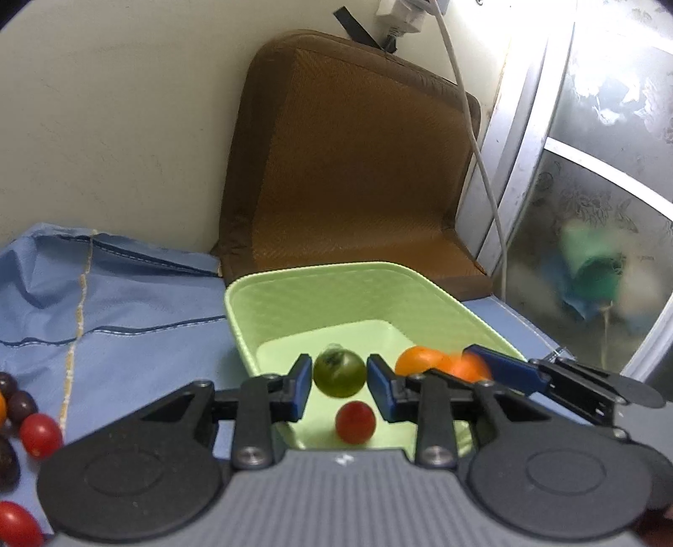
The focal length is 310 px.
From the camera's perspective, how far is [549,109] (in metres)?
0.382

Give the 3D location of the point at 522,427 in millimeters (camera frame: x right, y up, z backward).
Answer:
(44, -34, -63)

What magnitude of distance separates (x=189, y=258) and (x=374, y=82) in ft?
0.917

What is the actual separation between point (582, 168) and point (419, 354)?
0.445 m

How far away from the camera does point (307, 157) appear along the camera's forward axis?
1.040 ft

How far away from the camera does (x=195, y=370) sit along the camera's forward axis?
198 millimetres

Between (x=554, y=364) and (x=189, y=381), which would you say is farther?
(x=189, y=381)

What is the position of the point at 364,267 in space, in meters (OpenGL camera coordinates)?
(0.018, 0.019, -0.277)

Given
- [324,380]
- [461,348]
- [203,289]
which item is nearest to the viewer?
[324,380]

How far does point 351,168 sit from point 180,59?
23.1cm

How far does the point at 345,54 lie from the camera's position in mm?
259

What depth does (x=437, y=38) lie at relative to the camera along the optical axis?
31.5cm

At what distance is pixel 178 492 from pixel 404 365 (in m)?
0.177

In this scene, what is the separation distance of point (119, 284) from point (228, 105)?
0.204 meters

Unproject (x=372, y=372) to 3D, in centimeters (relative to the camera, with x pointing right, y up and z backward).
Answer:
(1.3, -3.8, -14.1)

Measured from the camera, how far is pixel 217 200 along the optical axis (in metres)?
0.316

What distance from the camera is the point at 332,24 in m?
0.252

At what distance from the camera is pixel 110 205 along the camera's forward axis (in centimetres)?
25.0

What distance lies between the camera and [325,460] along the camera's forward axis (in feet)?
0.190

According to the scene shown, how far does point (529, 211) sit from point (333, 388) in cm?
50.2

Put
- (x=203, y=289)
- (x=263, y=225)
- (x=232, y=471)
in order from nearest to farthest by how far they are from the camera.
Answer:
1. (x=232, y=471)
2. (x=203, y=289)
3. (x=263, y=225)

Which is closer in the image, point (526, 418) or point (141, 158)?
point (526, 418)

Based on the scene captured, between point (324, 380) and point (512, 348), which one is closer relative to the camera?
point (324, 380)
